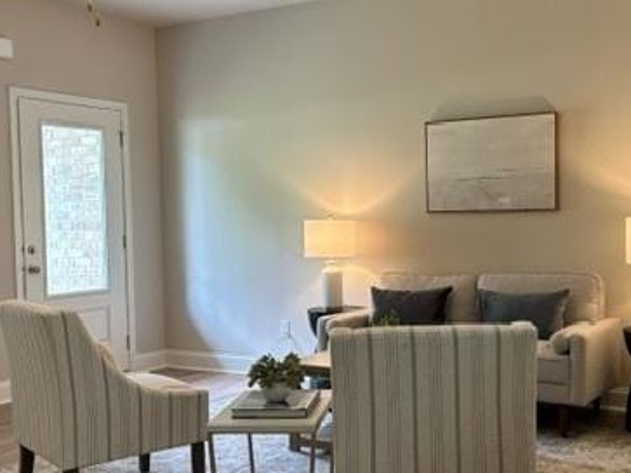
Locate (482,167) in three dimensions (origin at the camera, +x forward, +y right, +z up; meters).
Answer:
(5.15, 1.11, 0.46)

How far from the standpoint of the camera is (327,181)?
233 inches

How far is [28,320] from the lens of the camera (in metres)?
3.24

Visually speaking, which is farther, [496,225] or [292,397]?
[496,225]

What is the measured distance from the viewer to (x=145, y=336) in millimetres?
6659

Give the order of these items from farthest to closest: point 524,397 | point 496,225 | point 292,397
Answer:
point 496,225
point 292,397
point 524,397

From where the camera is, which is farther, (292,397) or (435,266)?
(435,266)

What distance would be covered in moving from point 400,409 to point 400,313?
2574 mm

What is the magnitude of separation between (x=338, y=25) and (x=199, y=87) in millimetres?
1388

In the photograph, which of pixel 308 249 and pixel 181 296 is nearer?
pixel 308 249

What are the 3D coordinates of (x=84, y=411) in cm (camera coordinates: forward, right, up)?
(320, -91, -69)

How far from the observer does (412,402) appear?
2381 mm

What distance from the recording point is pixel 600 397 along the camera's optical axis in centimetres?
451

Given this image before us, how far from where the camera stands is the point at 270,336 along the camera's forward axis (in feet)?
20.4

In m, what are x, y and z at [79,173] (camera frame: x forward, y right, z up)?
(6.12, -1.77, 0.48)

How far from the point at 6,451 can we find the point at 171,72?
3436mm

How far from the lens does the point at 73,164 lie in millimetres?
6079

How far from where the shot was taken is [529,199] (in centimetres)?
498

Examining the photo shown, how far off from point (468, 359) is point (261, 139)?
163 inches

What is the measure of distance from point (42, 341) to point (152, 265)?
3.55 metres

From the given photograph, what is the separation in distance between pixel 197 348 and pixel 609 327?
11.5 ft

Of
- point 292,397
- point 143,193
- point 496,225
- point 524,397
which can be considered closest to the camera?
point 524,397

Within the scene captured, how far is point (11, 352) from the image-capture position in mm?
3478
